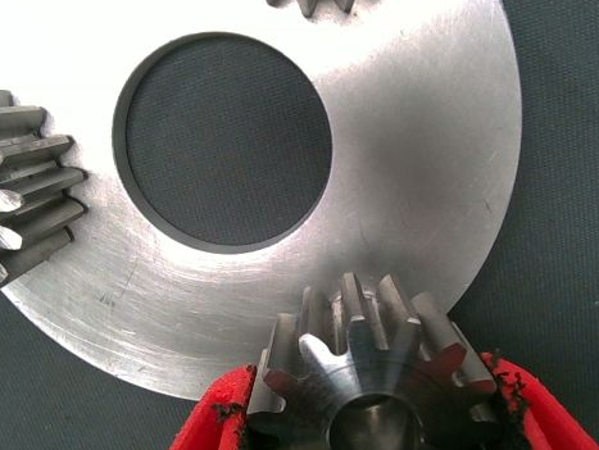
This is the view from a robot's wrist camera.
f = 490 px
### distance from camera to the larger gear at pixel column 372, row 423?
8.2 centimeters

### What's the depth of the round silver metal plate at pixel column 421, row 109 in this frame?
11.4 centimeters

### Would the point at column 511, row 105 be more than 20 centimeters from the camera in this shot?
no

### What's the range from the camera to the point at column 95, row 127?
11.8 centimeters

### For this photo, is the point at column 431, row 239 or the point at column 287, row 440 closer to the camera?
the point at column 287, row 440

